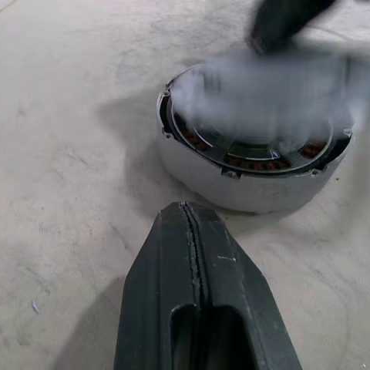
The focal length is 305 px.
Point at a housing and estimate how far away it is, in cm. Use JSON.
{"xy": [248, 189], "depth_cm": 11.2}
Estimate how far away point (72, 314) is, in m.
0.11
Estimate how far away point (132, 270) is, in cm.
7.1
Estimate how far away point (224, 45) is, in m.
0.23
